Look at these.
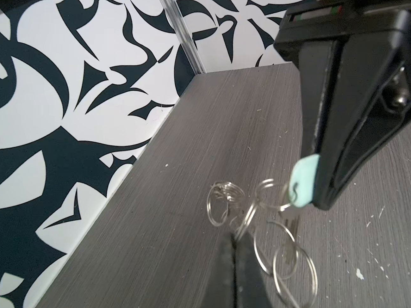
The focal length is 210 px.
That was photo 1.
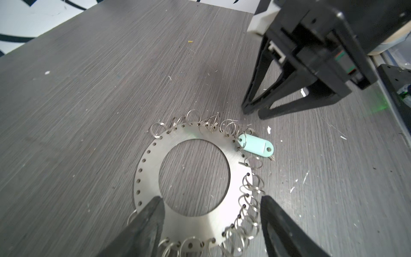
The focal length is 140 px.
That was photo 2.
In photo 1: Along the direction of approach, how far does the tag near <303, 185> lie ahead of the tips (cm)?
1.8 cm
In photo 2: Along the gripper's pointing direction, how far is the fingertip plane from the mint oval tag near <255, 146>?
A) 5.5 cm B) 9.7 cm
B)
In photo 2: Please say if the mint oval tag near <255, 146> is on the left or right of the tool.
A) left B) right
B)
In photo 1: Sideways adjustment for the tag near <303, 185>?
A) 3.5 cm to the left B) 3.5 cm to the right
B)
